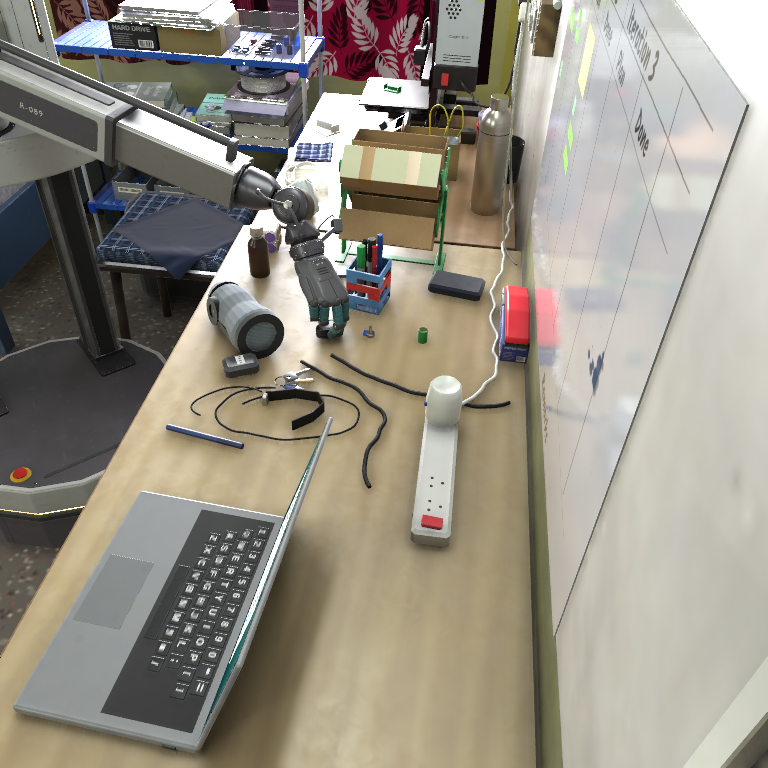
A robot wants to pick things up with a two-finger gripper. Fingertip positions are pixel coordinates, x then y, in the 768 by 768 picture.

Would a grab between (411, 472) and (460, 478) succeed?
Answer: Yes

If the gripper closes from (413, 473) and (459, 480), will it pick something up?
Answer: Yes

